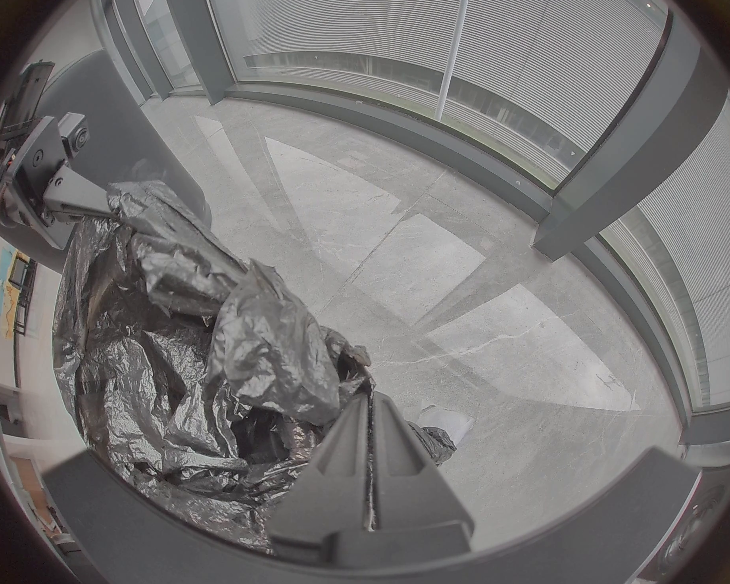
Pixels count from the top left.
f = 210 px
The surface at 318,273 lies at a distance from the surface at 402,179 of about 0.287 m.
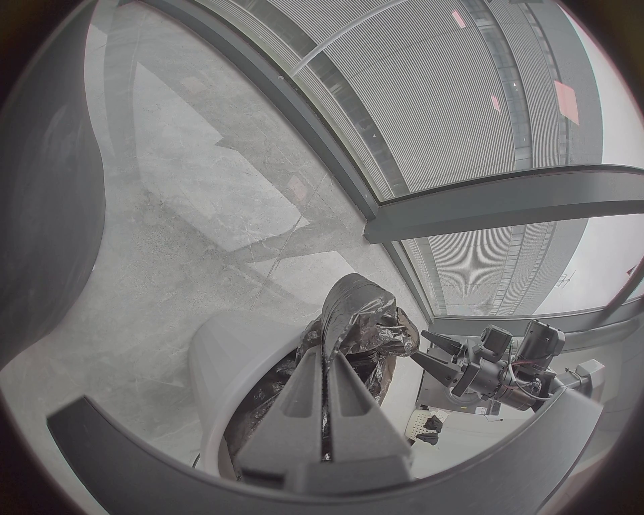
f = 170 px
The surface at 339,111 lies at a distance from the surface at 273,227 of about 0.443 m.
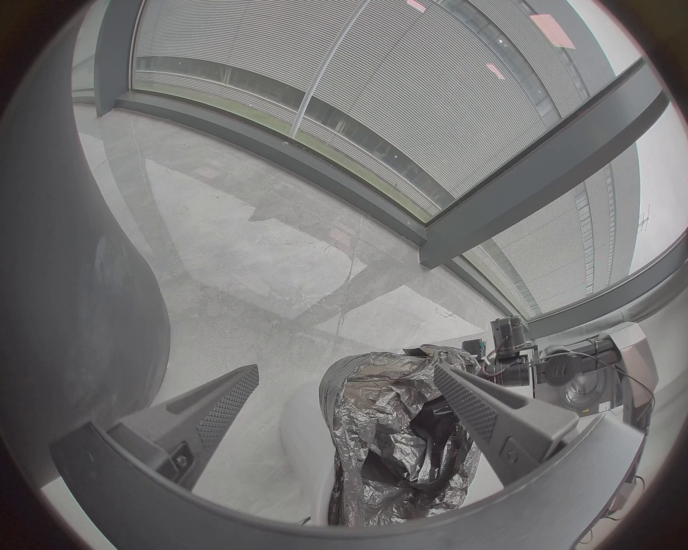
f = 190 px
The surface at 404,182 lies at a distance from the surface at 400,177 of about 0.022 m.
